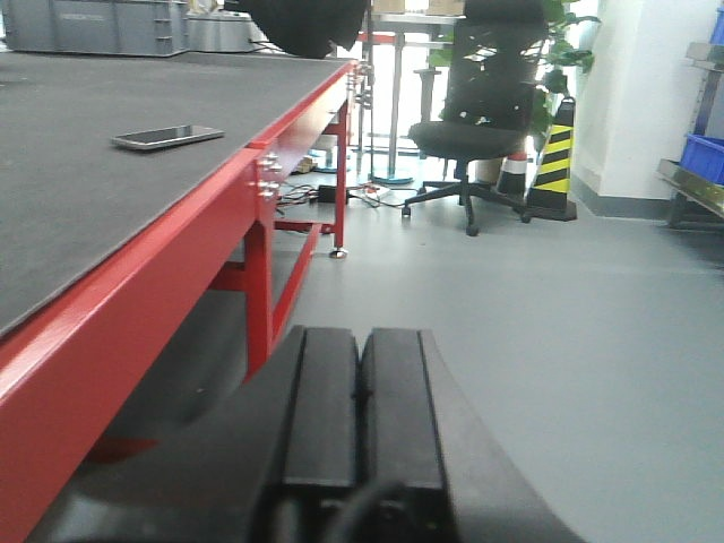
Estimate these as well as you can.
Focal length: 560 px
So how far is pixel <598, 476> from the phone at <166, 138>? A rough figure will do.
117 cm
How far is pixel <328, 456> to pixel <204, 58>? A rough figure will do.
234 cm
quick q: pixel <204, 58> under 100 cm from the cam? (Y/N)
N
